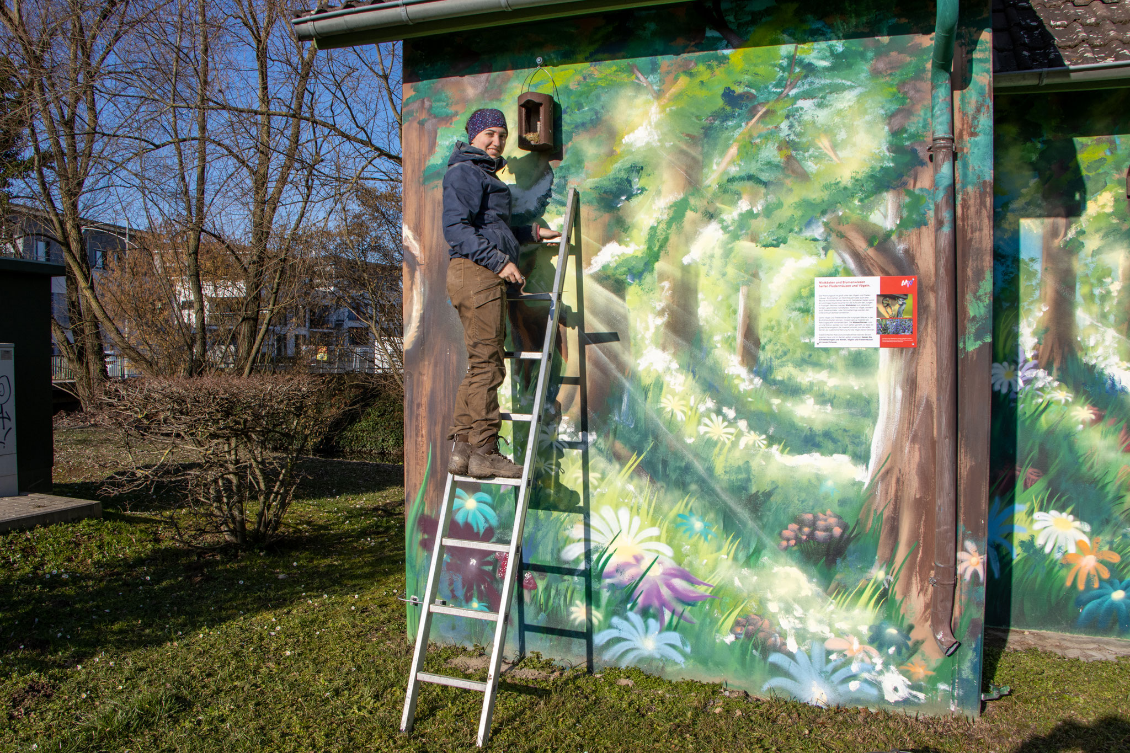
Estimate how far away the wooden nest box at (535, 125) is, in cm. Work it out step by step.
Edge pixels: (535, 92), (535, 151)
Actual size: about 34.9 cm
Apparent size = 151 - 92 = 59 px
Focal length: about 690 px
Depth = focal length * actual size / apparent size = 690 * 34.9 / 59 = 408.2 cm
